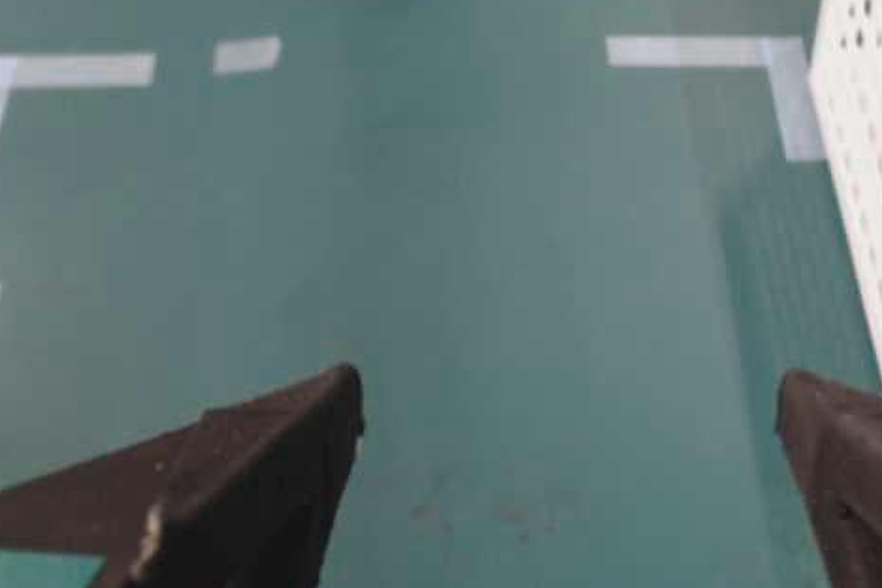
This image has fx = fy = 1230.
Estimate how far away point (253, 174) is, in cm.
48.4
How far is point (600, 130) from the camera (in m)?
0.506
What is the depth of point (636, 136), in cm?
50.5
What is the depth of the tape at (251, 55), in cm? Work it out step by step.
Actual size ≈ 2.8 cm
Opposite edges: (214, 59), (279, 52)
Size in the image = √((279 − 214)² + (59 − 52)²) = 65 px
Distance from the camera = focal length × actual size ÷ size in the image = 1230 × 2.8 ÷ 65 = 53.0 cm
